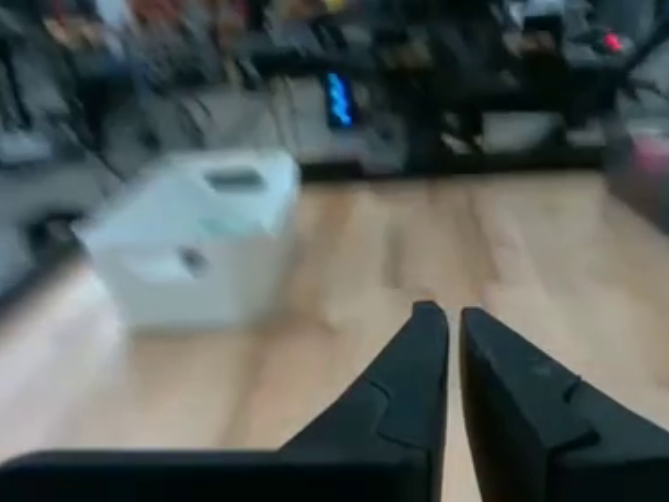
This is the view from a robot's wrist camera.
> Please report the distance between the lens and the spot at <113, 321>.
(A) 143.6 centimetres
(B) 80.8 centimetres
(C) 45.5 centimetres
C
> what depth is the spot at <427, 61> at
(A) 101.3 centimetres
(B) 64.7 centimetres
B
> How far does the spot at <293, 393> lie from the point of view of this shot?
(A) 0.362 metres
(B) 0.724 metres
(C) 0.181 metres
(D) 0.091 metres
A
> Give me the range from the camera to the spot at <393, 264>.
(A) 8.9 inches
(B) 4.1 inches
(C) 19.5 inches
C
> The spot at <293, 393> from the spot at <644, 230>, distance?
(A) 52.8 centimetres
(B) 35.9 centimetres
B
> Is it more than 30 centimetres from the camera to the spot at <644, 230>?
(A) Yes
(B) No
A
